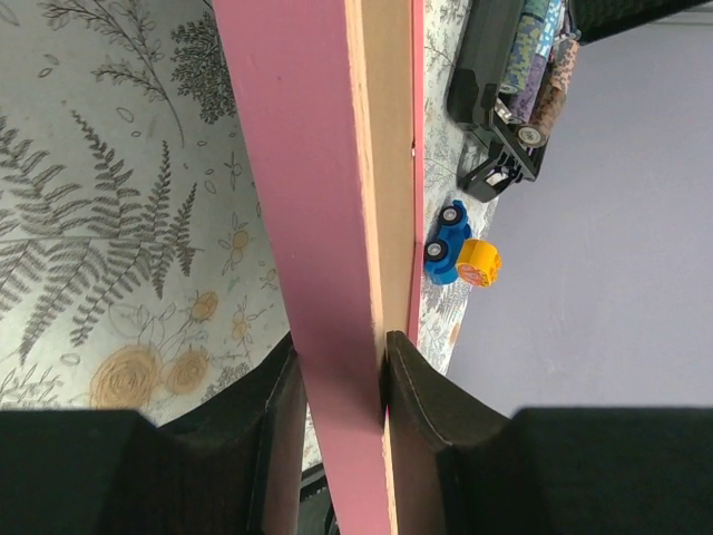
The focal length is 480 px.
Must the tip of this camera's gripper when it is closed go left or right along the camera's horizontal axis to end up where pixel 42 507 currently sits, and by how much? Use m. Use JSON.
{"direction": "left", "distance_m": 0.017}

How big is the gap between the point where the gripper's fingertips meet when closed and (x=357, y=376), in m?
0.030

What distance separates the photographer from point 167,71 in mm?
212

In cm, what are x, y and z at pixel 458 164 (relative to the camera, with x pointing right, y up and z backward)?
(12.3, 12.4, -57.9)

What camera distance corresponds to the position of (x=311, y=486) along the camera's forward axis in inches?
18.00

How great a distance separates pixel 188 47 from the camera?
219 millimetres

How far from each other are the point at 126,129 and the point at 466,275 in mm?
426

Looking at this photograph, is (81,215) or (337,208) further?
(81,215)

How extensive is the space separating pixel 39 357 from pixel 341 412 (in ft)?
0.471

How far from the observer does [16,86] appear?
0.164 metres

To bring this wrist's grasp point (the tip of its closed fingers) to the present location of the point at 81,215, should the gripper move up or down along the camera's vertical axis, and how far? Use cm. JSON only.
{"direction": "up", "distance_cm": 4.2}

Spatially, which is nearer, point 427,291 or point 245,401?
point 245,401

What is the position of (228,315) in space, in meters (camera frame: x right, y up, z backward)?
(-0.078, -0.030, -0.293)

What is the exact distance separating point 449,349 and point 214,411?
73.4cm

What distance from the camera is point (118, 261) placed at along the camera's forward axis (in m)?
0.217

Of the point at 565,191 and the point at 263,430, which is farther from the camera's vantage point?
the point at 565,191

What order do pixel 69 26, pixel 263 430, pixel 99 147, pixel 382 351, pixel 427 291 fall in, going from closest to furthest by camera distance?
1. pixel 263 430
2. pixel 382 351
3. pixel 69 26
4. pixel 99 147
5. pixel 427 291

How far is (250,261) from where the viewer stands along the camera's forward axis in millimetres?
296

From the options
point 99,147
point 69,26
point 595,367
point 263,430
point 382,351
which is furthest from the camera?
point 595,367

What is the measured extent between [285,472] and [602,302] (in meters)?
0.804

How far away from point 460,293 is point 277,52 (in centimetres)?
69.7

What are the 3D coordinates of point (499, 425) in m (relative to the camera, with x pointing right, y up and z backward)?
(0.023, -0.025, -0.076)

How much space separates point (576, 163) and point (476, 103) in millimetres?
417

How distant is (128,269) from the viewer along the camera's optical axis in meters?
0.223

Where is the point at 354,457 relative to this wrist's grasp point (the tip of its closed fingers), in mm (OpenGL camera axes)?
(2, -36, 7)

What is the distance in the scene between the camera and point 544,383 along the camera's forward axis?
0.809m

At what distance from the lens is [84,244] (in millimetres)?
200
